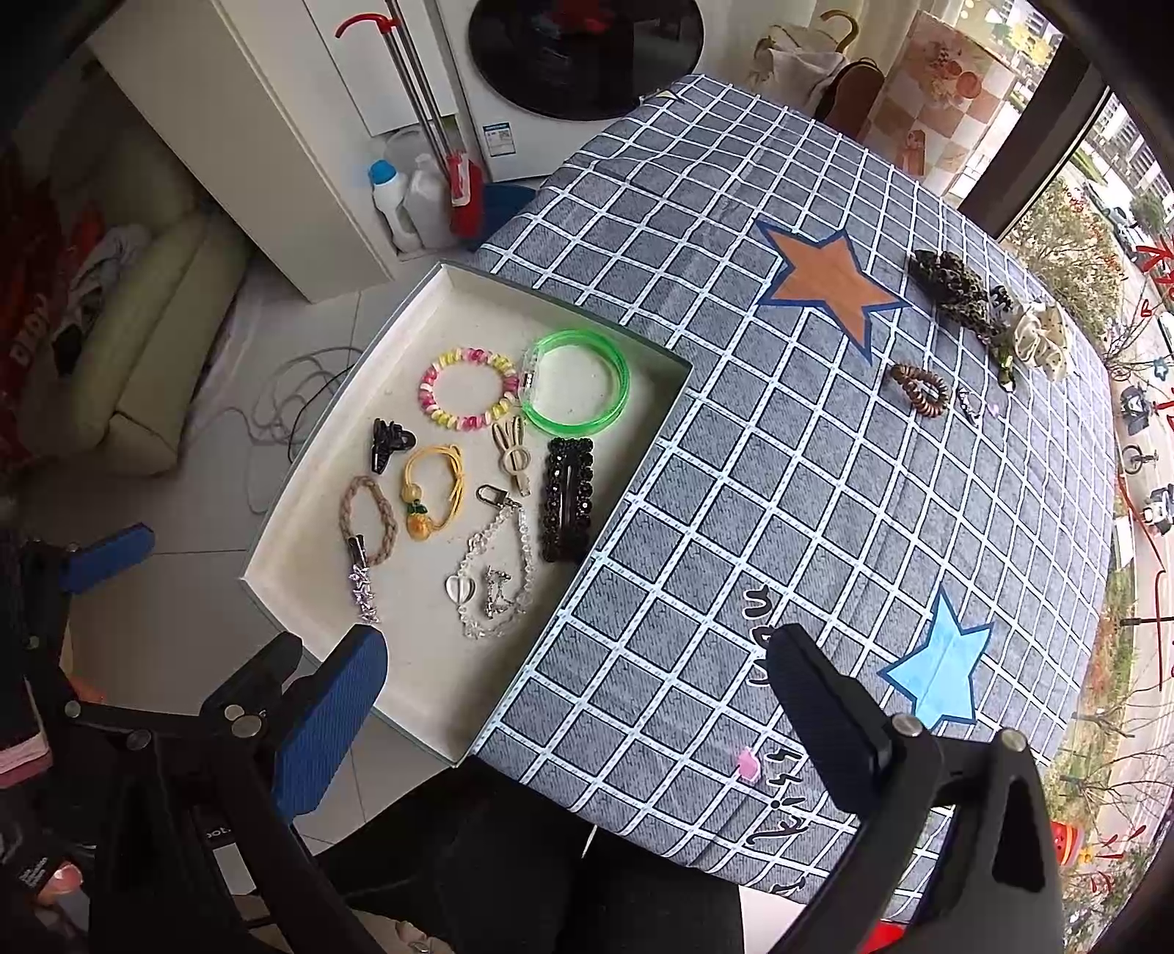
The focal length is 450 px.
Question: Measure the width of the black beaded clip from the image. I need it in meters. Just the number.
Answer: 0.031

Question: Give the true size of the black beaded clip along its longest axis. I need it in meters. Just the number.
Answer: 0.079

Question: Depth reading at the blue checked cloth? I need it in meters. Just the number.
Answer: 0.294

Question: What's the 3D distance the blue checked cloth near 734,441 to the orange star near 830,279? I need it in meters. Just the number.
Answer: 0.192

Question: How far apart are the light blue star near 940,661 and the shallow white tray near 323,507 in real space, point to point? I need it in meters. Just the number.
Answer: 0.489

